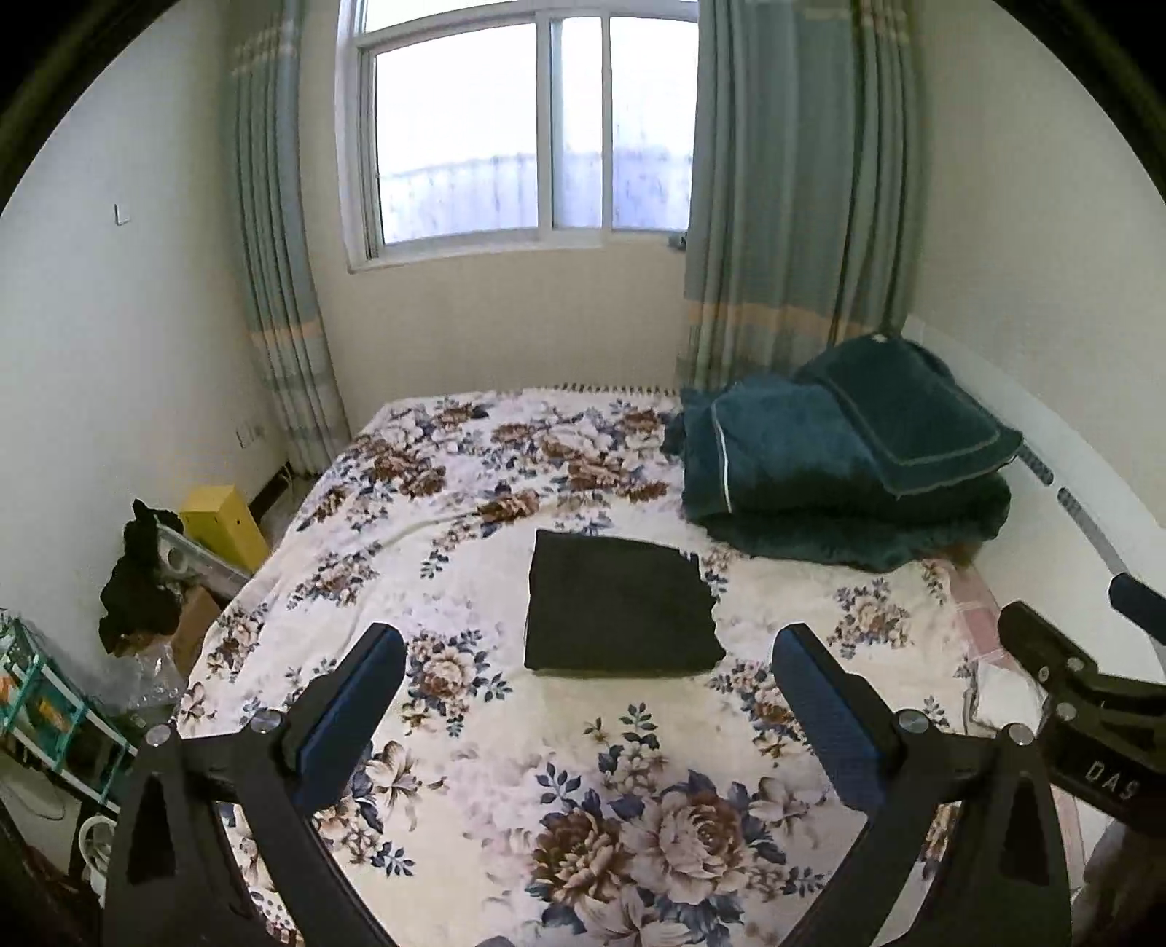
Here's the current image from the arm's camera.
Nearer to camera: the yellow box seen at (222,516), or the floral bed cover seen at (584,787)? The closer one is the floral bed cover.
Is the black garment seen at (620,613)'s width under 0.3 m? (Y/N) Y
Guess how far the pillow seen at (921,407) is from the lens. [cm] Its depth is about 49.9 cm.
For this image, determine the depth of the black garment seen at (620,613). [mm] Around 435 mm.
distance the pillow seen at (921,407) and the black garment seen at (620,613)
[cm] The distance is about 51.2 cm.
